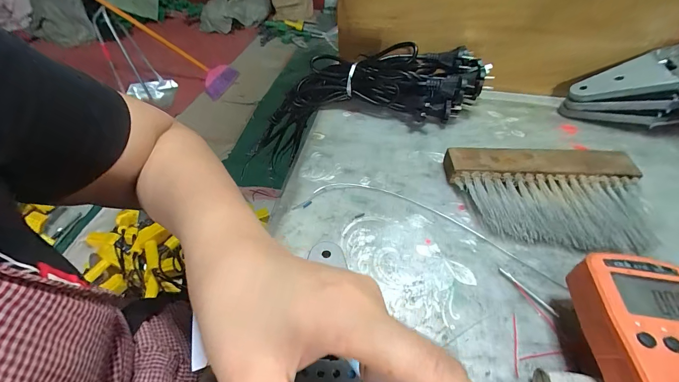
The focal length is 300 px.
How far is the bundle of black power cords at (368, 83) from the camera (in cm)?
44.1
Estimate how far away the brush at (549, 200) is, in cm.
30.6
